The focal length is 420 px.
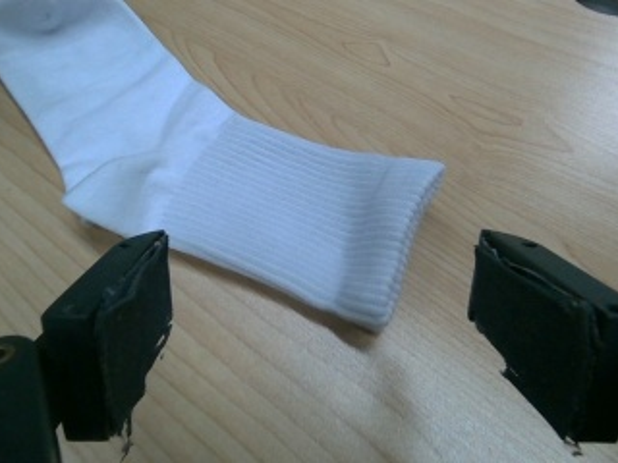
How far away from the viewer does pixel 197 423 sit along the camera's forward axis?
0.145m

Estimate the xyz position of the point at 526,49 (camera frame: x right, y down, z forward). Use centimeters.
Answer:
(11.9, -10.0, 23.5)

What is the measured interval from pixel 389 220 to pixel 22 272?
155 mm

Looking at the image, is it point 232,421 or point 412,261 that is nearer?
point 232,421

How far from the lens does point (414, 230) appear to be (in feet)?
0.513

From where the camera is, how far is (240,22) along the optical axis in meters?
0.251

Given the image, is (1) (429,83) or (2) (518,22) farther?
(2) (518,22)

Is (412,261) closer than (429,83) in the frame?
Yes

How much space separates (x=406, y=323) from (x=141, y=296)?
0.112m

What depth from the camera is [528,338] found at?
0.269 feet

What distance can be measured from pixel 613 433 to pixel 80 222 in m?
0.195

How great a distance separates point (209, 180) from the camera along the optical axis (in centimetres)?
18.2

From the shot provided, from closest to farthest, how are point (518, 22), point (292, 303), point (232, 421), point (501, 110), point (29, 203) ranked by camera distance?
1. point (232, 421)
2. point (292, 303)
3. point (29, 203)
4. point (501, 110)
5. point (518, 22)

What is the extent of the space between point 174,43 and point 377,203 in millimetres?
166

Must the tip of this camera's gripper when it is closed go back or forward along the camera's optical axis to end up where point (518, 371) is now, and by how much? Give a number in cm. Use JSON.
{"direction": "back", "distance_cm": 2.7}

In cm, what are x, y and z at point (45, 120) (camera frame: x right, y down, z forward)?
(-13.4, -5.7, 20.5)

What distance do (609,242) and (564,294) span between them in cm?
13.1

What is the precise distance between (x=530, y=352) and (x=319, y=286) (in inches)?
3.34

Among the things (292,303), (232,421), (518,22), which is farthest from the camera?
(518,22)

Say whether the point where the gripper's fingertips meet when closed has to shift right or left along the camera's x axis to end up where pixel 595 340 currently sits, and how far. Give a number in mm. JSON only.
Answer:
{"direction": "right", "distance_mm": 43}

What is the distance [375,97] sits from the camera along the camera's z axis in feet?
0.721

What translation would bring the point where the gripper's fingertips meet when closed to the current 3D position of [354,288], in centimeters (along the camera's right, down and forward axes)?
(1.3, 1.4, 3.7)

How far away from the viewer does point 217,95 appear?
22.2cm

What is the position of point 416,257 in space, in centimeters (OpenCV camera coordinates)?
(4.4, 1.1, 17.5)

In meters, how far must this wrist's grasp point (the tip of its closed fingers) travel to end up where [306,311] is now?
0.058

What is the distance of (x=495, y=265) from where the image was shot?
90 mm

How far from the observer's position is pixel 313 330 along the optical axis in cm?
16.1
